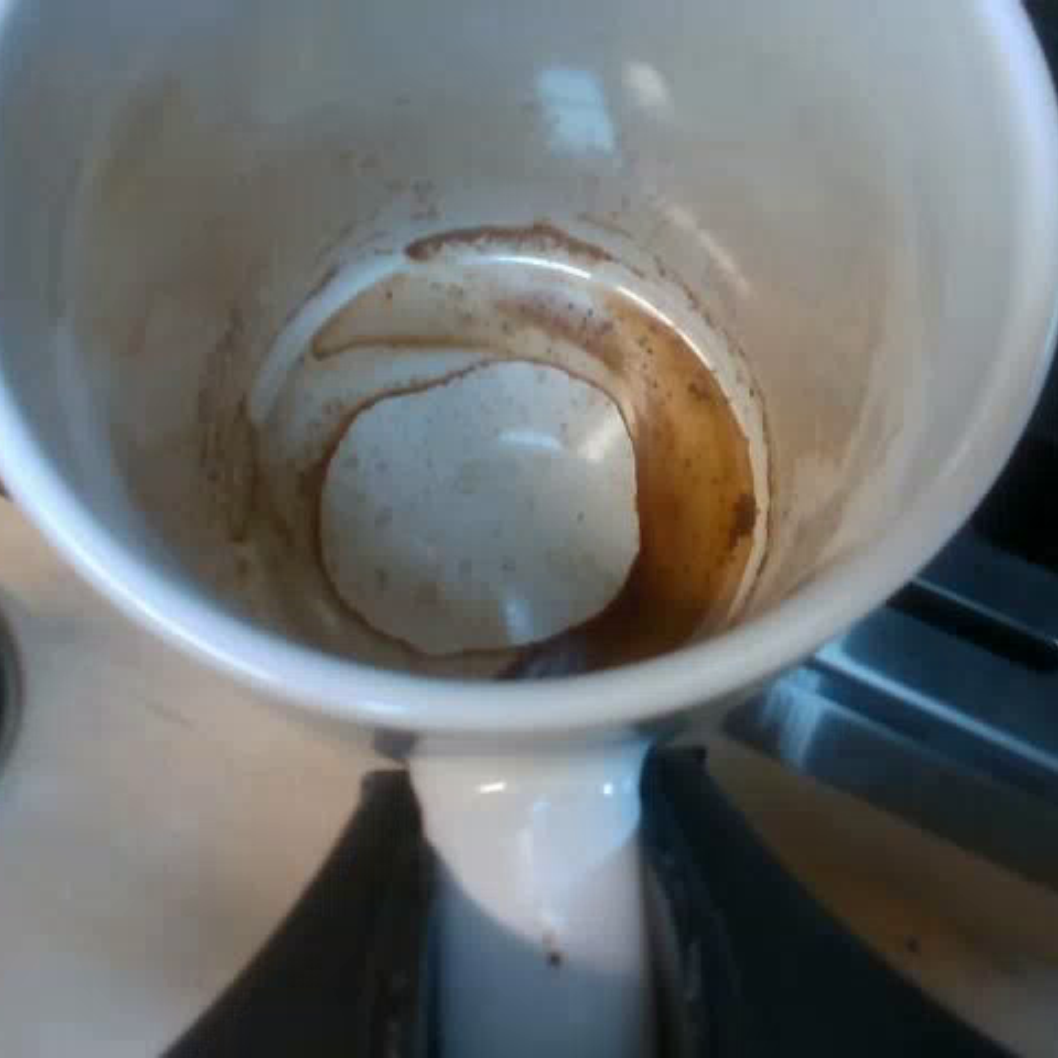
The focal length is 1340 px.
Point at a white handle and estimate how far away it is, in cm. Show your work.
Pixel: (534, 832)
Opposite edges: (437, 901), (642, 897)
Size in pixels = sqrt((642 - 437)^2 + (901 - 897)^2) = 205 px
True size ≈ 1.5 cm
Depth = focal length * true size / size in pixels = 1340 * 1.5 / 205 = 9.8 cm
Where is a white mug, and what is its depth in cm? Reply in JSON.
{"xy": [843, 170], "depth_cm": 12.3}
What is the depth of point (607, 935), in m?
0.095
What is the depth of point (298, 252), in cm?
14.5
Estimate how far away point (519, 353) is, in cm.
16.0
